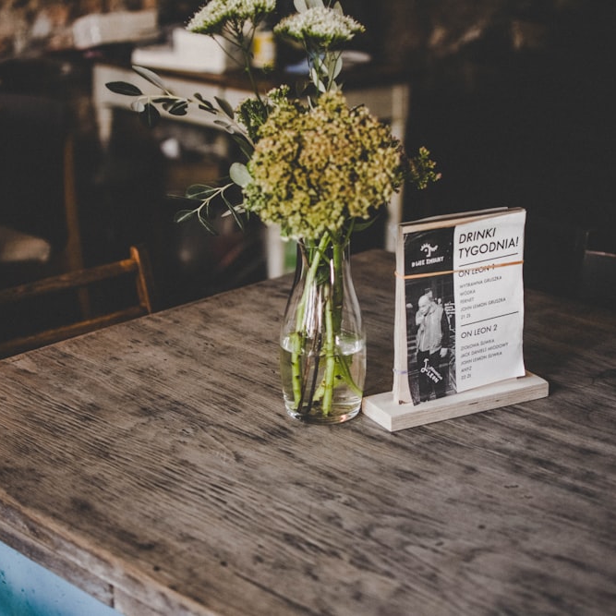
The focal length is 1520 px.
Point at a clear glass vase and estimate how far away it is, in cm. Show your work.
Position in the image: (323, 338)
Opposite edges: (321, 423), (323, 238)
Span in pixels = sqrt((323 - 321)^2 + (423 - 238)^2) = 185 px
Actual span ≈ 19.1 cm
Depth = focal length * actual span / span in pixels = 1520 * 19.1 / 185 = 156.9 cm
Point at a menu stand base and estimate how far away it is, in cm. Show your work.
Position in the image: (453, 404)
Opposite edges: (368, 416), (548, 387)
Span in pixels = sqrt((548 - 368)^2 + (416 - 387)^2) = 182 px
Actual span ≈ 19.2 cm
Depth = focal length * actual span / span in pixels = 1520 * 19.2 / 182 = 160.4 cm
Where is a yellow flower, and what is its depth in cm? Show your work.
Position in the image: (320, 166)
Opposite edges: (245, 198), (394, 138)
Span in pixels = sqrt((394 - 245)^2 + (198 - 138)^2) = 161 px
Actual span ≈ 15.3 cm
Depth = focal length * actual span / span in pixels = 1520 * 15.3 / 161 = 144.4 cm
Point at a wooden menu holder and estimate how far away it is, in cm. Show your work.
Position in the image: (472, 300)
Opposite edges: (440, 420), (477, 211)
Span in pixels = sqrt((477 - 440)^2 + (420 - 211)^2) = 212 px
Actual span ≈ 22.2 cm
Depth = focal length * actual span / span in pixels = 1520 * 22.2 / 212 = 159.2 cm
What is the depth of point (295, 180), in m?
1.445
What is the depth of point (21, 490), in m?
1.463
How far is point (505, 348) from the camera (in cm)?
163.3
